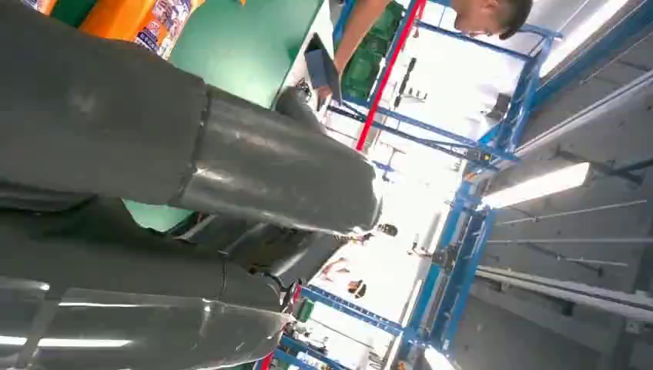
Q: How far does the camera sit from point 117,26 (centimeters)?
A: 31.8 cm
